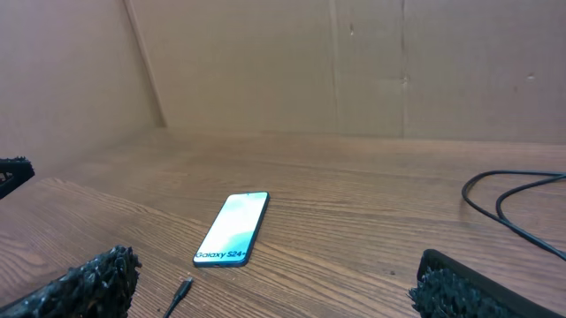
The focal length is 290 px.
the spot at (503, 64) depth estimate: 46.7 centimeters
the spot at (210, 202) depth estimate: 51.1 centimeters
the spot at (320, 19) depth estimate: 60.3 centimeters
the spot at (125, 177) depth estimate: 69.4 centimeters
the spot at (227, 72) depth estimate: 80.5 centimeters
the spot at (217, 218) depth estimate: 44.7 centimeters
